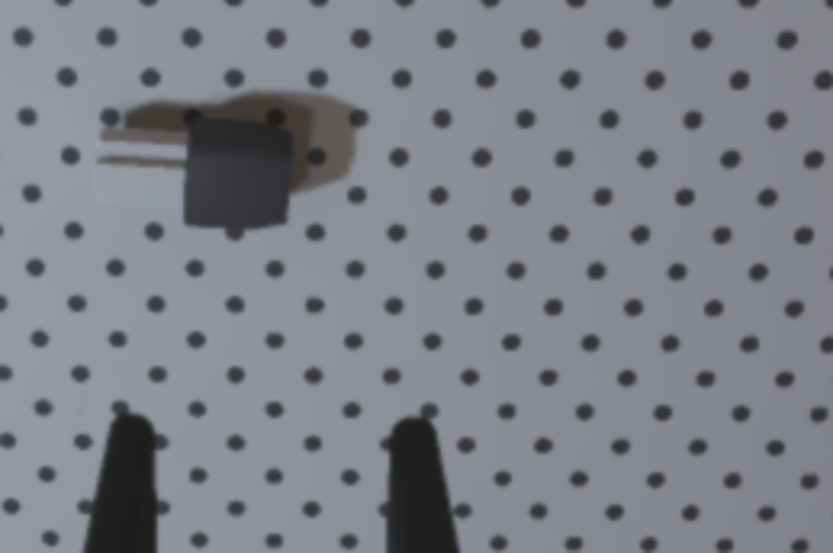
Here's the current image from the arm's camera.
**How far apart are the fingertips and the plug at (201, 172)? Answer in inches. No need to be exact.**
roughly 4 inches

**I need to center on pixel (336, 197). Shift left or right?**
My answer: right.

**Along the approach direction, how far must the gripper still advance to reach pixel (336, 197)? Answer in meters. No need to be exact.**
0.13 meters from the fingertips.

